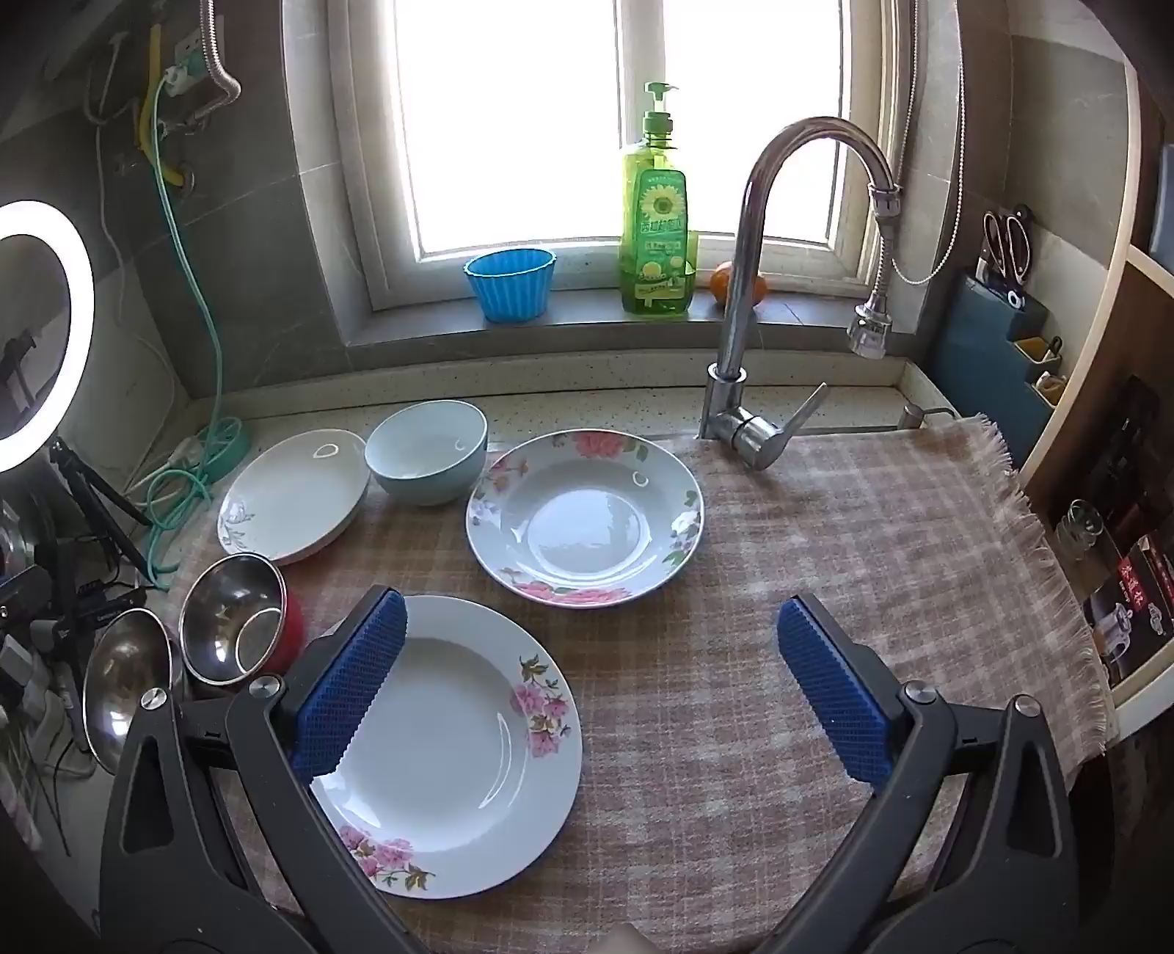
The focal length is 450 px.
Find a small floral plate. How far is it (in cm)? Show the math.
Location: (580, 518)
Opposite edges: (466, 519), (703, 519)
Size in pixels = 703 − 466 = 237 px
Actual size ≈ 17.7 cm
Depth = focal length × actual size ÷ size in pixels = 450 × 17.7 ÷ 237 = 33.6 cm
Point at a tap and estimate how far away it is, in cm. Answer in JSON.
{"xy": [752, 435], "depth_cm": 38.2}
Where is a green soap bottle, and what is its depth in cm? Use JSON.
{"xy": [658, 249], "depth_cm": 46.7}
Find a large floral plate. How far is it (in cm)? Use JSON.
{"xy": [454, 783], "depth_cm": 21.1}
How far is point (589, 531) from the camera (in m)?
0.357
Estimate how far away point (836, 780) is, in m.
0.204
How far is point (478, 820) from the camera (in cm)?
19.3
